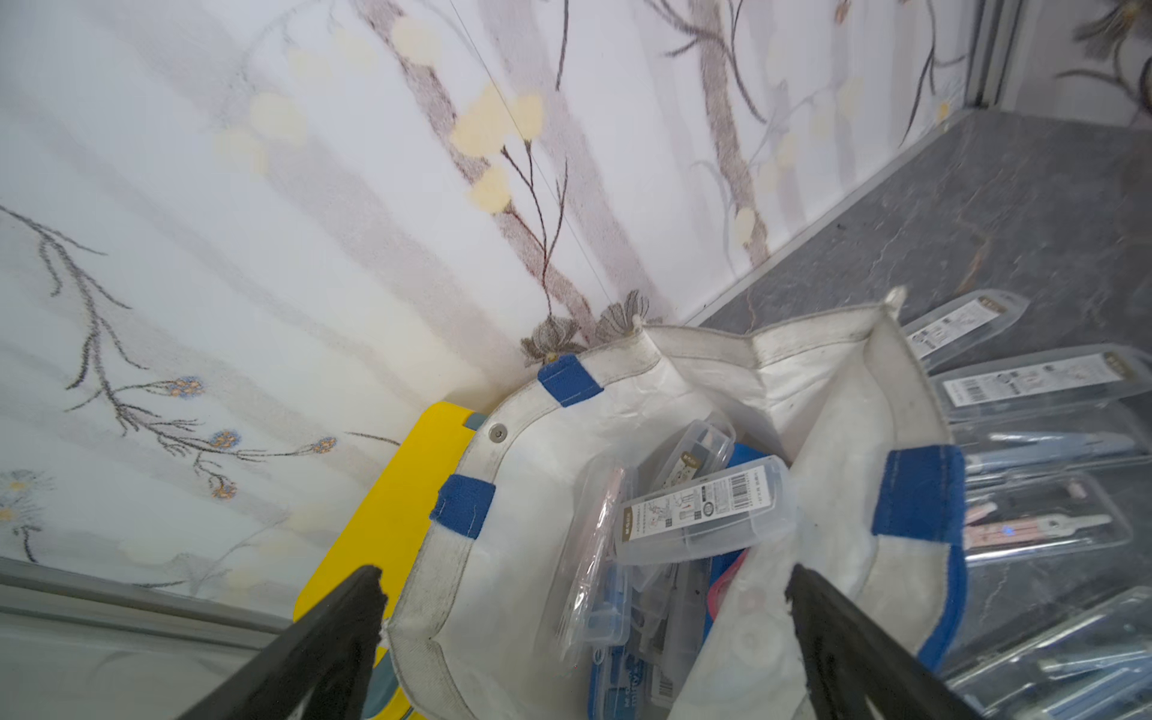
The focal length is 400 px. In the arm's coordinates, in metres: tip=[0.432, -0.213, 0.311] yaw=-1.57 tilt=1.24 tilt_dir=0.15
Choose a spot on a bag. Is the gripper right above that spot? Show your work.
Bag: pixel (822, 388)
Going straight down, the gripper lands at: (712, 670)
Gap right in the picture: about 0.095 m
Gap up in the picture: about 0.123 m
Picture right, in the arm's axes = (cos(yaw), sin(yaw)) = (cos(-1.57), sin(-1.57)) = (0.001, -1.000)
Picture up, in the arm's axes = (-sin(yaw), cos(yaw)) = (1.000, 0.001)
Move = gap right * picture right + gap up * picture up = 0.095 * (0.001, -1.000) + 0.123 * (1.000, 0.001) = (0.123, -0.095) m
Goal = tip + move = (0.432, -0.213) + (0.123, -0.095) = (0.555, -0.308) m
Distance to move = sqrt(0.123^2 + (-0.095)^2) = 0.155 m
Lined up (within 0.02 m)? 0.155 >= 0.02, so no
